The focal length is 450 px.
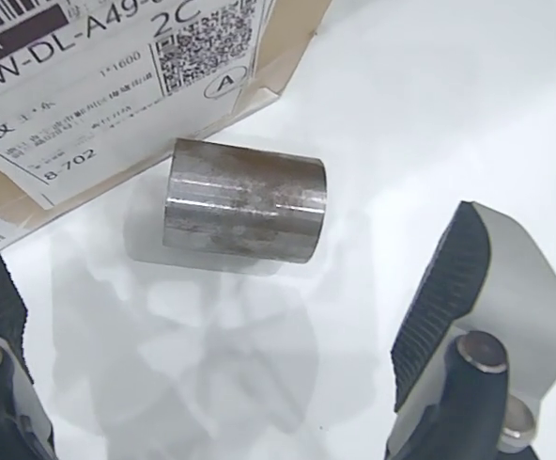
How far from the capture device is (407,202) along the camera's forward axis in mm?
178

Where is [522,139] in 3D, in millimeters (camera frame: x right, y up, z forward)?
(101, 36, 190)

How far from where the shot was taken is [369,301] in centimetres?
17.2

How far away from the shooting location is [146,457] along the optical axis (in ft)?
0.508

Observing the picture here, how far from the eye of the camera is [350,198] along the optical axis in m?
0.175

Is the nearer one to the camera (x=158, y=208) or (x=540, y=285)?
(x=540, y=285)

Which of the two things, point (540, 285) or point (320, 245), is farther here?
point (320, 245)

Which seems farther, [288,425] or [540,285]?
[288,425]

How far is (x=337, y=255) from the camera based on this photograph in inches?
6.77

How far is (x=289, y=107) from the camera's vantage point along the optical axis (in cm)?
17.5

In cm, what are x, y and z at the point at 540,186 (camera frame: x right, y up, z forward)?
(10.7, 1.6, 18.8)

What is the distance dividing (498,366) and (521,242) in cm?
2.6

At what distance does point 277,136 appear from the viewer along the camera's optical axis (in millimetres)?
173

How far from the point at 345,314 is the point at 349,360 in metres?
0.016

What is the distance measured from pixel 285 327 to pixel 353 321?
2.5 cm

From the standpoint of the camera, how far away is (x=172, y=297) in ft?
0.528

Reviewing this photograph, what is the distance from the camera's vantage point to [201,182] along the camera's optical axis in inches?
5.33

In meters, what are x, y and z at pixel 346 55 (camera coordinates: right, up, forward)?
(0.028, 0.069, 0.181)

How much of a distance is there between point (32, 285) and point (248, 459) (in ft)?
0.312

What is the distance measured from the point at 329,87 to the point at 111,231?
101mm

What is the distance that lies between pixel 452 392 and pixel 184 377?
0.348 feet
